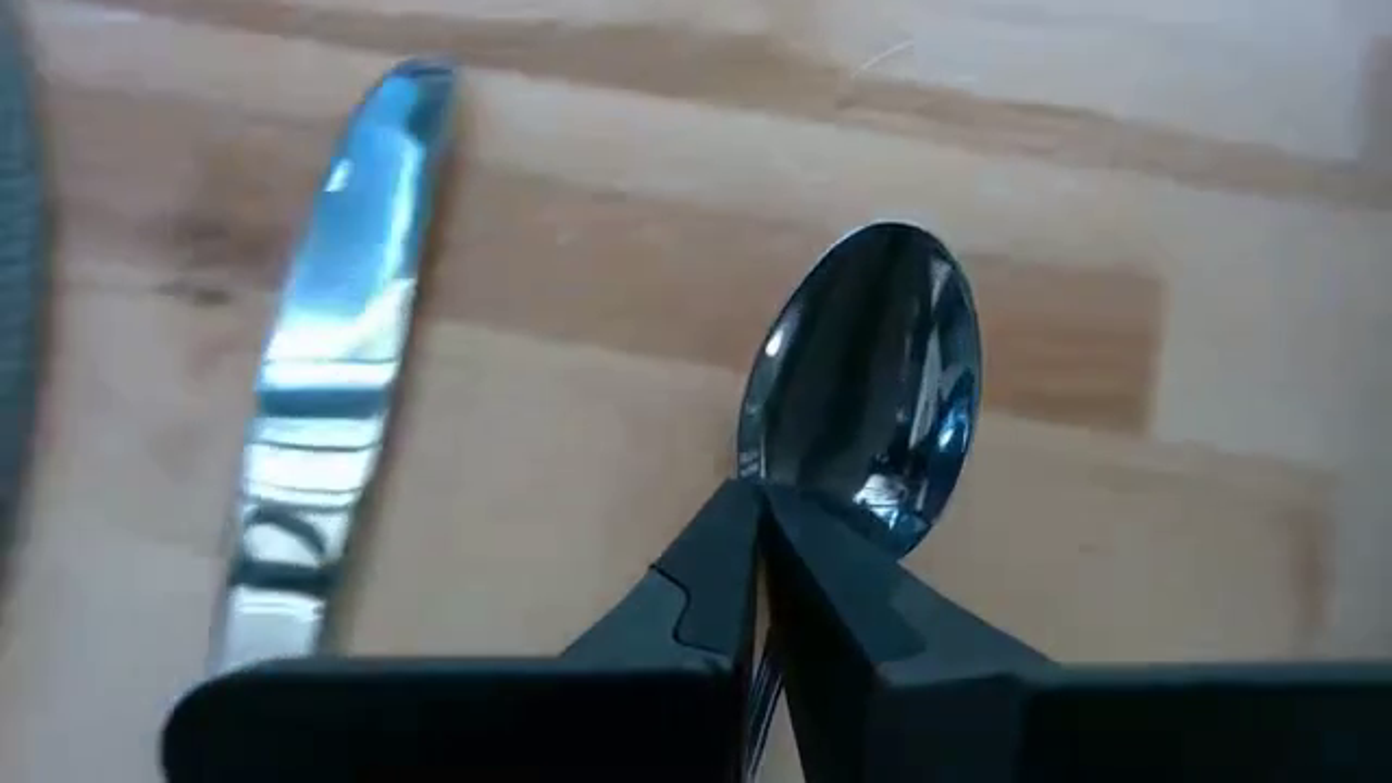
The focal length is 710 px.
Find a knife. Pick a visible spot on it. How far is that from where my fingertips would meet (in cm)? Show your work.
Where the fingertips would meet: at (767, 515), depth ≈ 10.9 cm
Knife: at (327, 414), depth ≈ 10.9 cm
Ahead = object depth - fingertip depth = 10.9 - 10.9 = 0.0 cm
Right of the fingertips ≈ -6.8 cm
Down from the fingertips ≈ -1.5 cm
Total distance = √(ahead² + right² + down²) = √(0.0² + (-6.8)² + (-1.5)²) = 7.0 cm
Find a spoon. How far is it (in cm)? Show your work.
Pixel: (873, 414)
Edge pixels: (820, 490), (943, 245)
Size in the image = √((943 - 820)² + (490 - 245)²) = 274 px
Physical size ≈ 4.1 cm
Depth = focal length × physical size / size in the image = 710 × 4.1 / 274 = 10.6 cm
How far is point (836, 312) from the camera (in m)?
0.10
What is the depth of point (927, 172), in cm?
11.3
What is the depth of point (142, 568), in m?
0.11
